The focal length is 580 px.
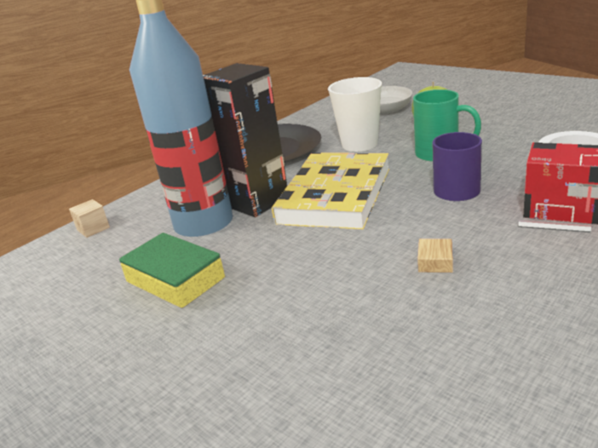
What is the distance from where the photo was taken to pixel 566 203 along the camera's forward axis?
2.324 feet

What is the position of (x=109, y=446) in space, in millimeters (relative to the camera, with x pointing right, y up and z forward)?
(-165, -194, 509)

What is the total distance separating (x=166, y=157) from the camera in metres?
0.756

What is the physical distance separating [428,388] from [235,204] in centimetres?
43.6

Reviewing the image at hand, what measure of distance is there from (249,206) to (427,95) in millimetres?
349

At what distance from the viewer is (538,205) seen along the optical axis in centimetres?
72.5

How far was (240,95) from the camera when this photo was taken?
2.487 feet

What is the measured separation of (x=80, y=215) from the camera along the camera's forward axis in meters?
0.837

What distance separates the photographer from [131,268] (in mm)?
707

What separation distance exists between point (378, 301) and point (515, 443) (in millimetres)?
215

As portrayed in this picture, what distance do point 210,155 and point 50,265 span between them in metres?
0.268

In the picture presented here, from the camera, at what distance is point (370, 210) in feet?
2.653

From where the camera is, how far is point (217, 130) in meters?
0.803

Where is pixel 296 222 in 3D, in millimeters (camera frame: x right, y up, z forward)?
(-4, 2, 802)

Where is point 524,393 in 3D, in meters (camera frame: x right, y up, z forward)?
(0.194, -0.146, 0.498)

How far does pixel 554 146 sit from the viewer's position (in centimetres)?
73.0

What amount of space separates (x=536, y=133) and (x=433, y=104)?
0.706ft

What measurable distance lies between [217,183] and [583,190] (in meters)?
0.464
